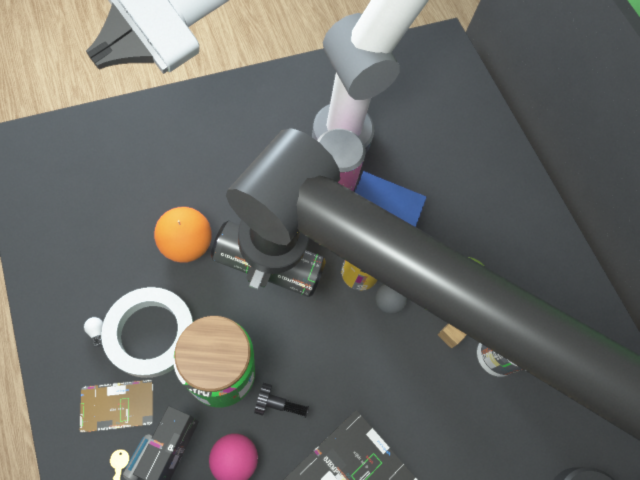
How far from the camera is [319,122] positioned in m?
0.830

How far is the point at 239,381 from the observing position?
58.7 centimetres

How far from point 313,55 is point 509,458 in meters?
0.678

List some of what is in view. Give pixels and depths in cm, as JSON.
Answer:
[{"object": "bolt", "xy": [277, 403], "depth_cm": 67.6}, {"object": "jar", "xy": [215, 361], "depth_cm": 57.6}]

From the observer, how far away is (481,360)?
740 mm

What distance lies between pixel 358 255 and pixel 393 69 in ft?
1.099

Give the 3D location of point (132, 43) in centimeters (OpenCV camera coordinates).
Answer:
(-17.4, -18.3, 51.0)

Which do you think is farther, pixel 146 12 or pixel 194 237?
pixel 194 237

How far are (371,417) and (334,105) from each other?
0.421 metres

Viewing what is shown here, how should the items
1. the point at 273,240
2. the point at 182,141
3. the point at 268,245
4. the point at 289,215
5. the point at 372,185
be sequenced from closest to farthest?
the point at 289,215 < the point at 273,240 < the point at 268,245 < the point at 372,185 < the point at 182,141

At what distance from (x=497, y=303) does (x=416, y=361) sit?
360mm

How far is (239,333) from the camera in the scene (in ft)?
1.934

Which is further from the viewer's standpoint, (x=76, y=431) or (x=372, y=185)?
(x=372, y=185)

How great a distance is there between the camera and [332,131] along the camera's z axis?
0.723 m

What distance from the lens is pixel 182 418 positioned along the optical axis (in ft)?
1.973

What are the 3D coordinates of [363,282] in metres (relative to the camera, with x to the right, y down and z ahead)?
(0.058, 0.057, 0.734)

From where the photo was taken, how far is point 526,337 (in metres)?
0.393

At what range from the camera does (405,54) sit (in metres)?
0.942
